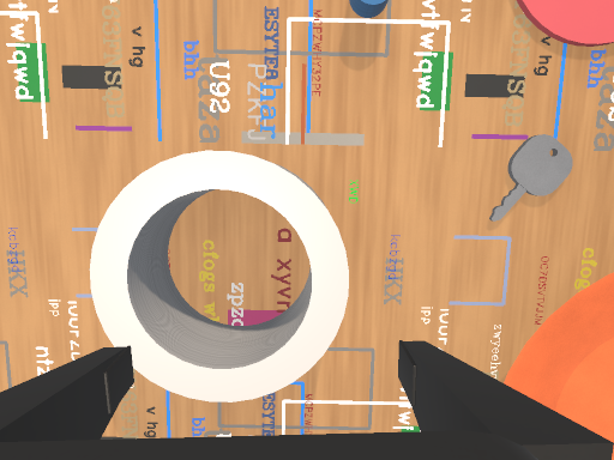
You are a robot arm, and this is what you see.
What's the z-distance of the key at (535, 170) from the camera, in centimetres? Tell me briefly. The key at (535, 170) has a depth from the camera of 19.9 cm.
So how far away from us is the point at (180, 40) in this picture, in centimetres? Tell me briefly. Measured from the camera, the point at (180, 40) is 19.4 cm away.
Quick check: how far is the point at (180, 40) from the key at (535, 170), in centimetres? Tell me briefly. The real-world distance between the point at (180, 40) and the key at (535, 170) is approximately 18.9 cm.
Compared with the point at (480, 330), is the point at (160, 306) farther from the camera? Nope.
